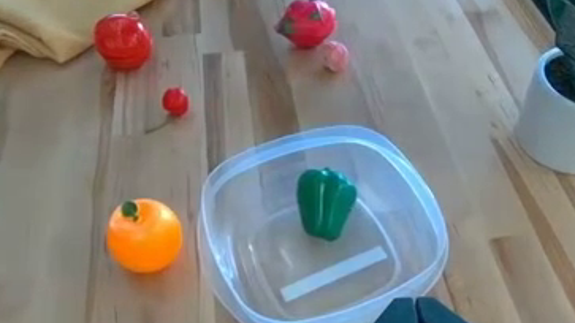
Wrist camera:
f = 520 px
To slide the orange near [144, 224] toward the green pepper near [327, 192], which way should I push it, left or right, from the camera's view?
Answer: right
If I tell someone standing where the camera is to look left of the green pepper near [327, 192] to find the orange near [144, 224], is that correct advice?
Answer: yes
